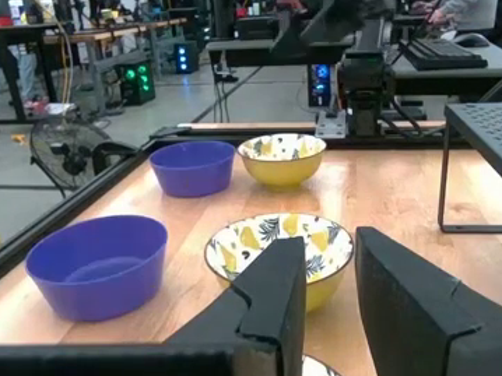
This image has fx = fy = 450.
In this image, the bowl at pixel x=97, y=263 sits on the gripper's left.
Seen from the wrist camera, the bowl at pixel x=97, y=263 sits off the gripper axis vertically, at 193 mm down.
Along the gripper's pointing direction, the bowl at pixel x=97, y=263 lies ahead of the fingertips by 295 mm.
